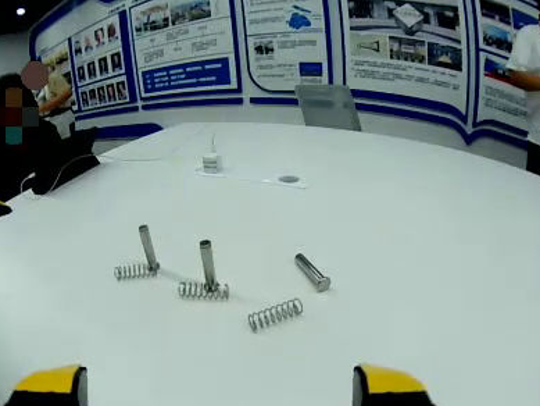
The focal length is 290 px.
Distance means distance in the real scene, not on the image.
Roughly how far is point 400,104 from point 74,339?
7.385ft

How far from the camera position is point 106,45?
256.5 centimetres

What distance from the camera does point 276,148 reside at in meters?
0.810

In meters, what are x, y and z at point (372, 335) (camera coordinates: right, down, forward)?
(0.099, 0.118, 0.239)

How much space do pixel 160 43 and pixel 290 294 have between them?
285.1cm

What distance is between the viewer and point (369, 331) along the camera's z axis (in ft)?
0.799

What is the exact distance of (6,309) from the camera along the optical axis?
0.761 ft

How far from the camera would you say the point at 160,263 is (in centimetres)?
33.7

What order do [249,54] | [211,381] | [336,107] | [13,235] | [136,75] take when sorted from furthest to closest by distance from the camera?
1. [136,75]
2. [249,54]
3. [336,107]
4. [13,235]
5. [211,381]

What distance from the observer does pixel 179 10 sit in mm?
2155

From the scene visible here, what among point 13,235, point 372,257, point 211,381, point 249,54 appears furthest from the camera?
point 249,54

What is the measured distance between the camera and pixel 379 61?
6.060 feet

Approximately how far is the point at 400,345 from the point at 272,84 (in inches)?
89.93

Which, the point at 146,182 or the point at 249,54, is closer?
the point at 146,182

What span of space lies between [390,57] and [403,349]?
2118mm

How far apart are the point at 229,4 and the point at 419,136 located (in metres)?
1.807

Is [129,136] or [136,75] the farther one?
[129,136]

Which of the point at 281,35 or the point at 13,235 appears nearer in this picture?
the point at 13,235

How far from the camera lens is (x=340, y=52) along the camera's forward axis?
1921mm

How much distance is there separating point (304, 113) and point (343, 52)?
0.909 meters

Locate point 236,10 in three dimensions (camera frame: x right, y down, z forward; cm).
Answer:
(-20.0, -158.9, 201.6)

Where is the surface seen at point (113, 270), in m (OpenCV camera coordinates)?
(-0.195, 0.083, 0.320)

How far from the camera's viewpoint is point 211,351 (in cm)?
22.3
